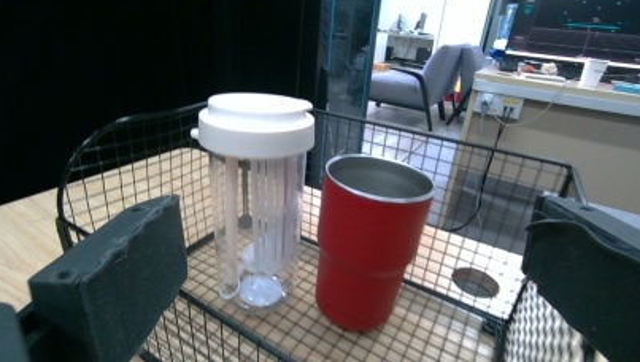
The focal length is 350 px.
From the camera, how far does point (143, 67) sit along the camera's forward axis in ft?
4.053

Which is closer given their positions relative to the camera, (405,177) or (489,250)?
(405,177)

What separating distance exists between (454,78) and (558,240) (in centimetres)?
371.0

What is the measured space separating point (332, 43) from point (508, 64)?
79.2 centimetres

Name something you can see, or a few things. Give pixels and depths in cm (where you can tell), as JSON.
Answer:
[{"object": "red cup", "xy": [370, 238], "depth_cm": 23.8}, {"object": "tumbler", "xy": [254, 200], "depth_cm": 25.4}, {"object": "basket wall", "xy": [115, 153]}]

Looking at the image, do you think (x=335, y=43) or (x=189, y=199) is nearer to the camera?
(x=189, y=199)

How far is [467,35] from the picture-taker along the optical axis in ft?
14.549

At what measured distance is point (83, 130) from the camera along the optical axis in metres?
1.102

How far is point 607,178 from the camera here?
1.262 metres

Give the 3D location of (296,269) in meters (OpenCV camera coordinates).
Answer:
(-0.021, 0.079, 0.309)

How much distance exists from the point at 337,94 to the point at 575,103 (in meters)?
0.992

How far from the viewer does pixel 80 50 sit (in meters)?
1.042

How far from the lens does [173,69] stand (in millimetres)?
1340

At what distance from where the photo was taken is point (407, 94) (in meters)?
3.195

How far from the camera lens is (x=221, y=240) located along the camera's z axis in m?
0.273

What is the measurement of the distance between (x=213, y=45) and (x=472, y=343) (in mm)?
1490

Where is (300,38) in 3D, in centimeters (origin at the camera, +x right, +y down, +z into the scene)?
(-7.3, -54.5, 132.7)

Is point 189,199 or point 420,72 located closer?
point 189,199
